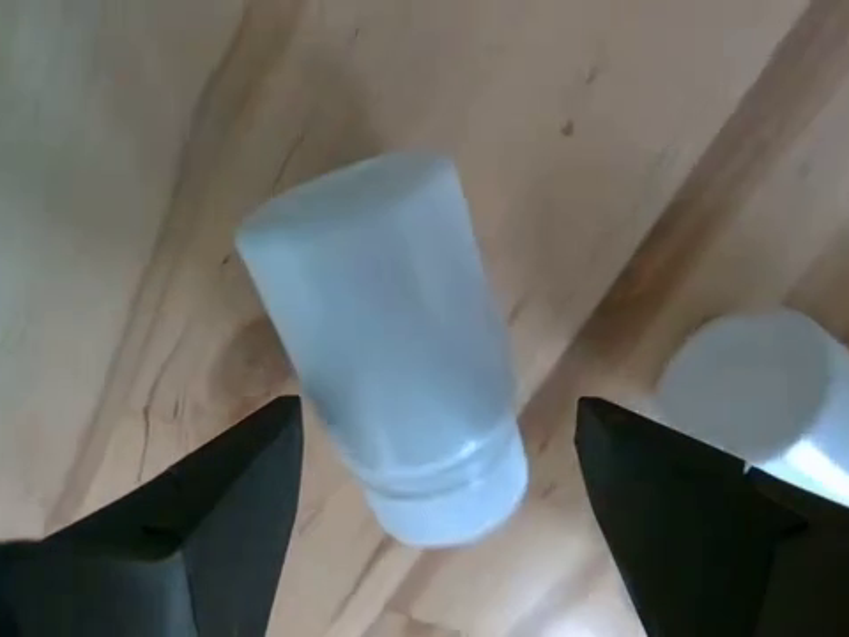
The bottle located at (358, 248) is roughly 1.4 in across.
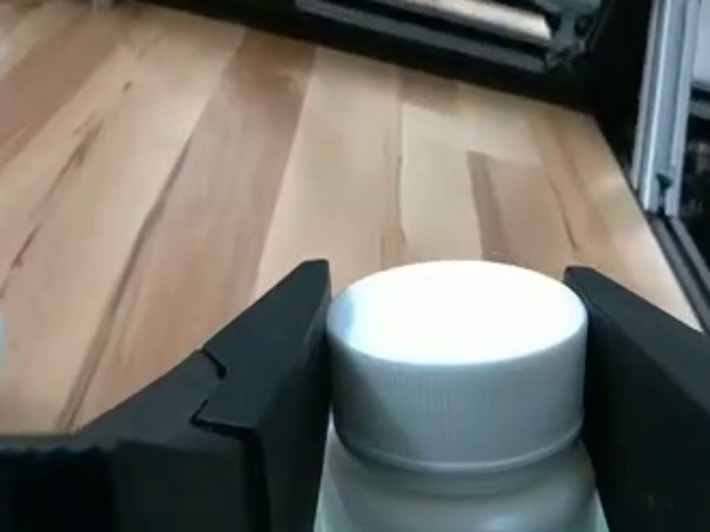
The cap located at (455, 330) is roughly 1.2 in across.
